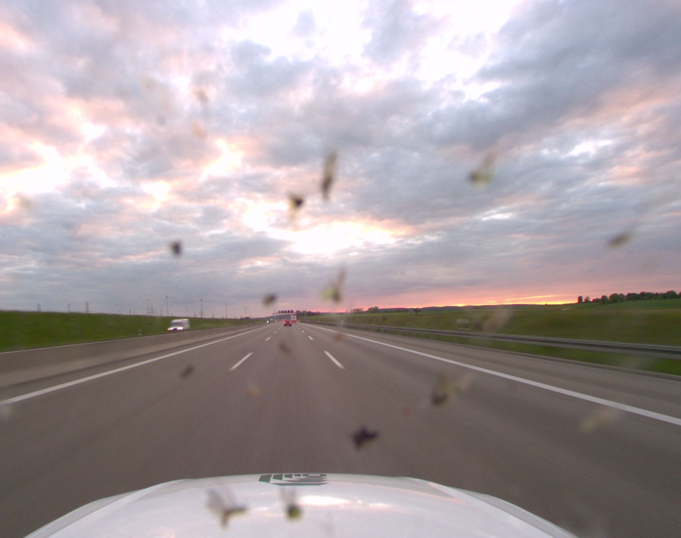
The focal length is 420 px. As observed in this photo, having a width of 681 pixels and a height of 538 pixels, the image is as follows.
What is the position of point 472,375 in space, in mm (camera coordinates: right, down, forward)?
(3334, 2763, 11052)

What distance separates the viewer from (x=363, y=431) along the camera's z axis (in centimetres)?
544

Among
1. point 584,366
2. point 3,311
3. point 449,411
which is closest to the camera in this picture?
point 449,411

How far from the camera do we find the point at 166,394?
7958mm

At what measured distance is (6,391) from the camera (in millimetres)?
7978

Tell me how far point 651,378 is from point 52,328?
56.6m

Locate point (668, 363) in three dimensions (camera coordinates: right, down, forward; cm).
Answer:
(805, 239, 1133)

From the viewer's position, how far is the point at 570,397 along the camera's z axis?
8048 millimetres

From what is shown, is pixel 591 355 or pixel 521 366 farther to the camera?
pixel 591 355

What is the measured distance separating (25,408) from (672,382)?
1307cm

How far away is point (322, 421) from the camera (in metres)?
5.98

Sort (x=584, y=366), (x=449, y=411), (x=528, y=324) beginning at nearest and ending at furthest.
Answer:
(x=449, y=411)
(x=584, y=366)
(x=528, y=324)

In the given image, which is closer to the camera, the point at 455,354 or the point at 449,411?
the point at 449,411

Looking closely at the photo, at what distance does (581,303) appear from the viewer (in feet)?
64.2

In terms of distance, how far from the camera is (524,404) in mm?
7383

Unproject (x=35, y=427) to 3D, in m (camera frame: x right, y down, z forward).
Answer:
(-4.38, 2.22, 5.22)

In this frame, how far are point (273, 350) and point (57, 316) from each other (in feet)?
159

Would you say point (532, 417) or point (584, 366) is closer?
point (532, 417)

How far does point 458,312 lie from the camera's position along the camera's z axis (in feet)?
113

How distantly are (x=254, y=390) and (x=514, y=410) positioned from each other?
15.9 feet

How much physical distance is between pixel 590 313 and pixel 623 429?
50.1 ft

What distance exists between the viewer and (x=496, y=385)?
9.41 m

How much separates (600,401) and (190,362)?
12.1m
